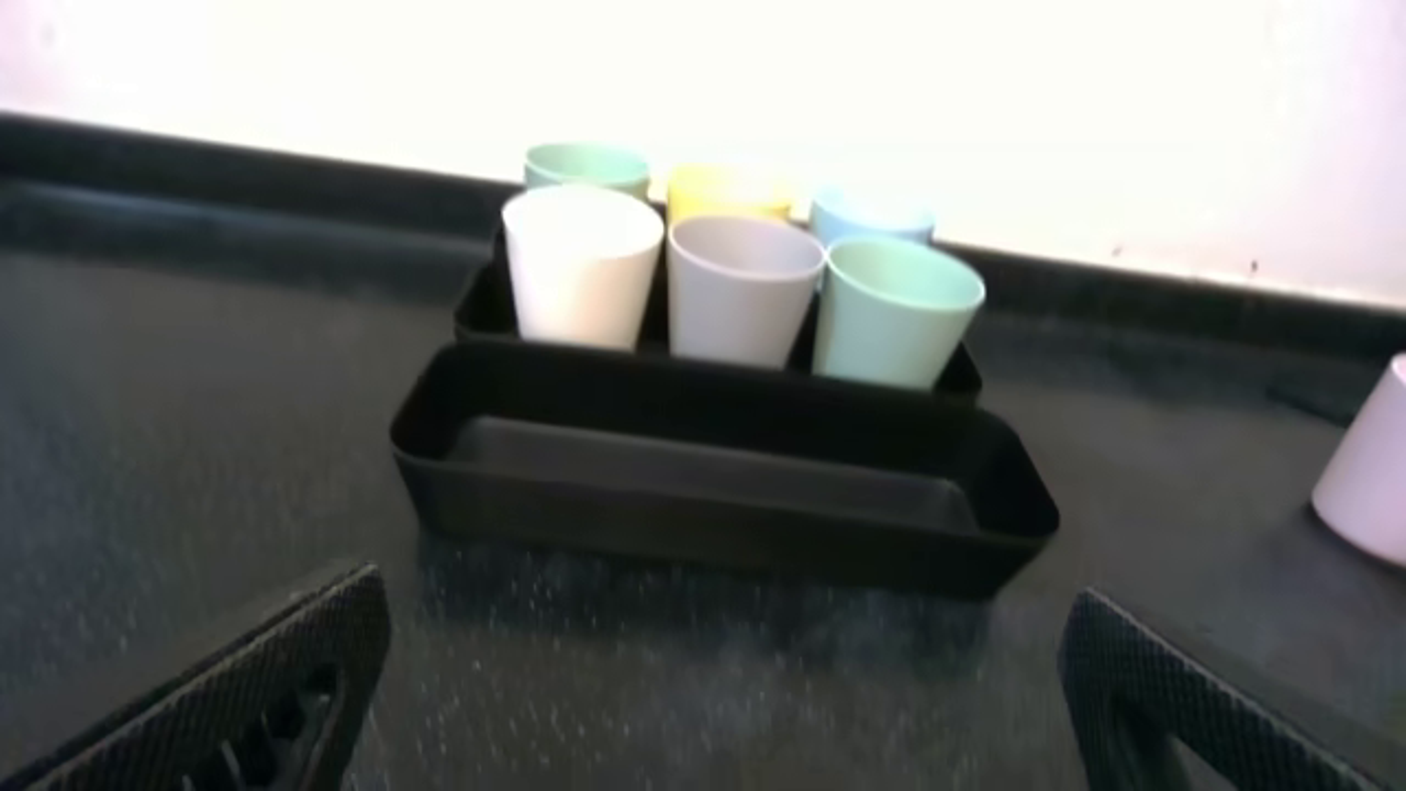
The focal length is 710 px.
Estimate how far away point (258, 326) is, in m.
0.390
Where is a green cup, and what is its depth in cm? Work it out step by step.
Position in the image: (890, 339)
Edges: (822, 301), (968, 323)
Apparent span = √((968 − 822)² + (323 − 301)²) = 148 px
Physical span ≈ 6.6 cm
Depth = focal length × physical span ÷ apparent span = 710 × 6.6 ÷ 148 = 31.7 cm
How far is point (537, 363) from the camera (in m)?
0.326
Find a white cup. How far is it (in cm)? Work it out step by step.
Position in the image: (583, 231)
Edges: (507, 257), (652, 272)
Apparent span = √((652 − 507)² + (272 − 257)²) = 146 px
Physical span ≈ 6.7 cm
Depth = focal length × physical span ÷ apparent span = 710 × 6.7 ÷ 146 = 32.6 cm
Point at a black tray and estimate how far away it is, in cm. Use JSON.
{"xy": [675, 460], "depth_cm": 33.8}
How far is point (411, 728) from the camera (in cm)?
21.8
